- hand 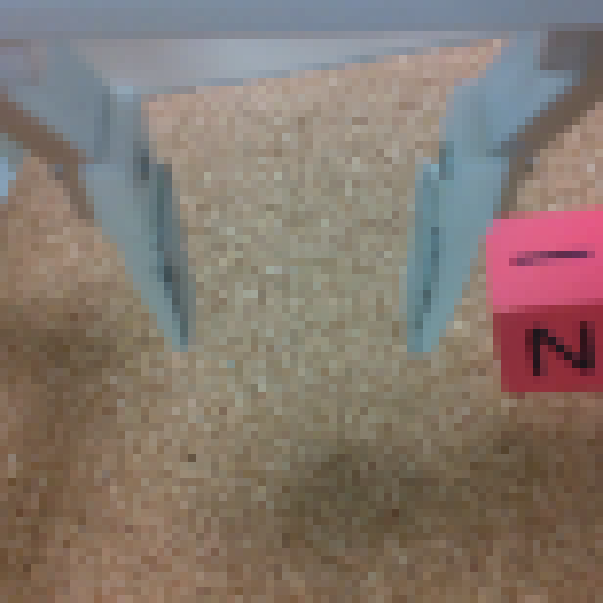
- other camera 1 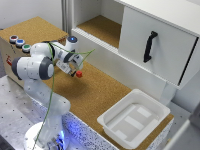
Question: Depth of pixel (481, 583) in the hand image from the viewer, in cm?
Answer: I'd say 19.7 centimeters.

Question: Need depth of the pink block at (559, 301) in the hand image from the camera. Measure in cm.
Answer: The pink block at (559, 301) in the hand image sits about 20.6 centimeters away.

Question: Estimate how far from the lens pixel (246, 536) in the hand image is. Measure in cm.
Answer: That's 22.1 centimeters.

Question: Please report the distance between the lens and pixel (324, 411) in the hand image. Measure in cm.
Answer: Depth: 24.2 centimeters.

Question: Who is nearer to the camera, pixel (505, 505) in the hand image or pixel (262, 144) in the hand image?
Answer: Looks like pixel (505, 505) in the hand image.

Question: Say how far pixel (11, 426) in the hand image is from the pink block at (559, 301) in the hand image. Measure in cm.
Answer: My estimate is 17.4 centimeters.

